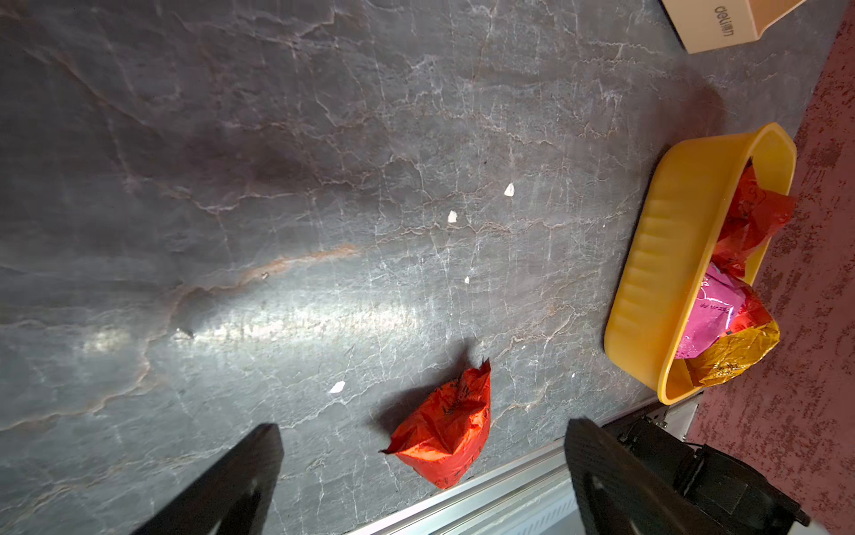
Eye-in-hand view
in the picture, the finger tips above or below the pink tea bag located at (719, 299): Below.
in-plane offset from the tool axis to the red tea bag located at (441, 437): Right: 1.0 cm, then down: 8.5 cm.
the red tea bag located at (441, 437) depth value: 18.5 cm.
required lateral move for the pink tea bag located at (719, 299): Right.
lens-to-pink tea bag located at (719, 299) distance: 25.2 cm.
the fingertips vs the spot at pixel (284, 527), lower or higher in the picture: Higher.
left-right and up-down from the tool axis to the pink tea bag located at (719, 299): Right: 25.0 cm, then down: 5.0 cm.
